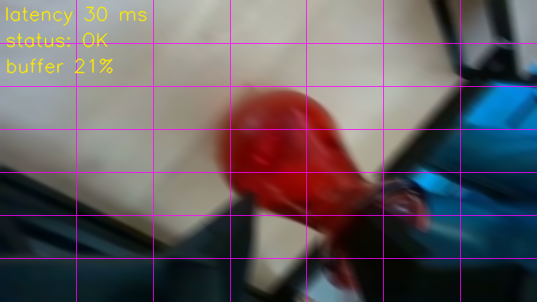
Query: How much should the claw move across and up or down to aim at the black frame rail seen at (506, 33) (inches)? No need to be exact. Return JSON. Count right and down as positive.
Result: {"right_in": 6, "down_in": -3}
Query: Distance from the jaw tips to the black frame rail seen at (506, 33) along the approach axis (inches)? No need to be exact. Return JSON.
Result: {"estimate_in": 4}
